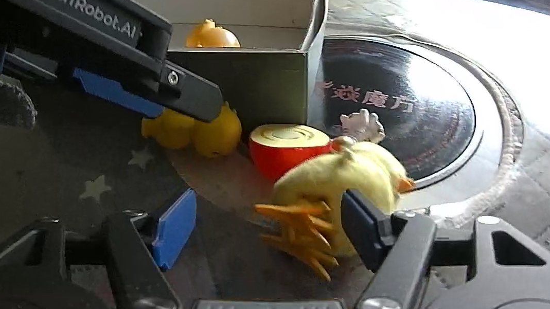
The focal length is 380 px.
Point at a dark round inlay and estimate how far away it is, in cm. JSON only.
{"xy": [423, 110], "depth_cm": 30.9}
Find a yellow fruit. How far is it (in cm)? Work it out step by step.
Pixel: (217, 138)
Endpoints: (195, 148), (239, 120)
Size in pixels = √((239 - 195)² + (148 - 120)²) = 52 px
Physical size ≈ 3.5 cm
Distance from the camera = focal length · physical size / size in pixels = 380 · 3.5 / 52 = 25.6 cm
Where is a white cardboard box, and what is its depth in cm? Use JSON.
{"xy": [275, 12], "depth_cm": 42.4}
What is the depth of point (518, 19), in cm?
47.3
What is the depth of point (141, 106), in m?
0.200
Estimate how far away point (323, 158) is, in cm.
19.1
